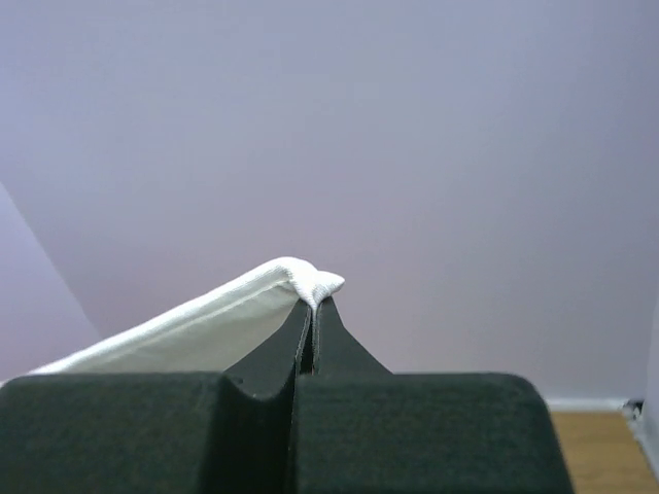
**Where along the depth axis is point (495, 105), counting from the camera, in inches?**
22.2

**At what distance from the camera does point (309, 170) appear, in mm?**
678

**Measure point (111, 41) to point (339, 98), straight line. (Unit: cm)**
38.2

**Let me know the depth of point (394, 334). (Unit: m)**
0.802

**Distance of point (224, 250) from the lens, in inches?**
31.6

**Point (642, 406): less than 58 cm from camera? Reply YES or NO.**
NO

